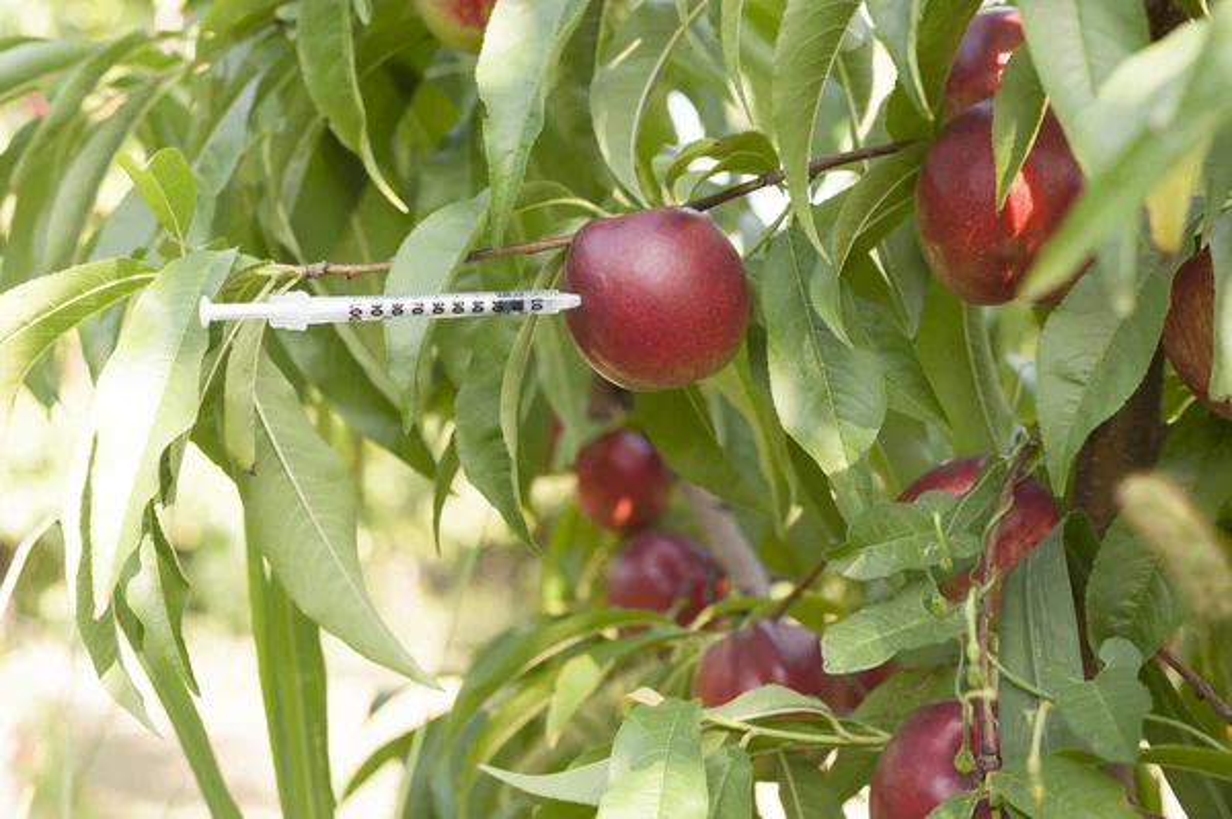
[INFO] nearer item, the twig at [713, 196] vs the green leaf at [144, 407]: the green leaf
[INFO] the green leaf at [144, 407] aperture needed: 3.1 cm
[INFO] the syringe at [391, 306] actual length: 12.6 cm
